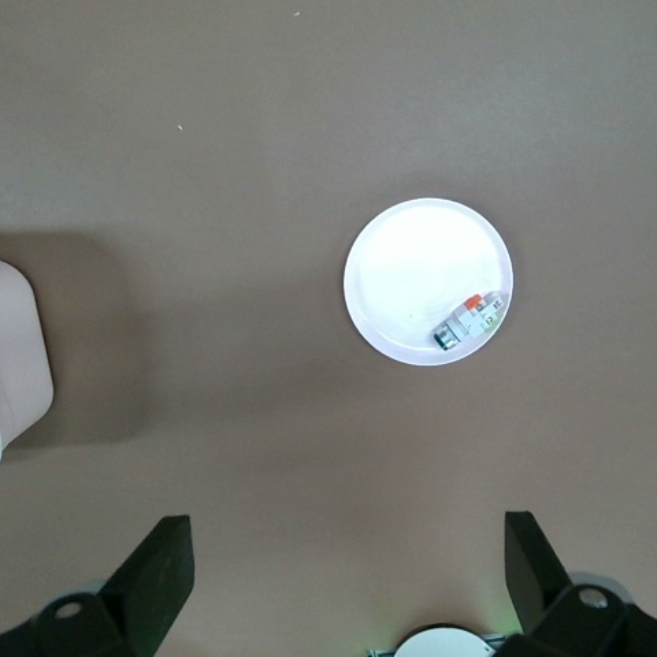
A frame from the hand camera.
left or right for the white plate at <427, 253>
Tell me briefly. Right, as far as I can tell.
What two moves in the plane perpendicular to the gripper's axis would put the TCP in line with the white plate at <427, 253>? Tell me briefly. Move 6.3cm right and 9.5cm up.
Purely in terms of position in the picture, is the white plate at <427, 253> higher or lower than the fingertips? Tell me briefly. The white plate at <427, 253> is higher in the picture.
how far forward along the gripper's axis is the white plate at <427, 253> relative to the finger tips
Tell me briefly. 43.4cm ahead.
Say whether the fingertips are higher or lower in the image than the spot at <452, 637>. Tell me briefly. The fingertips are higher in the image.
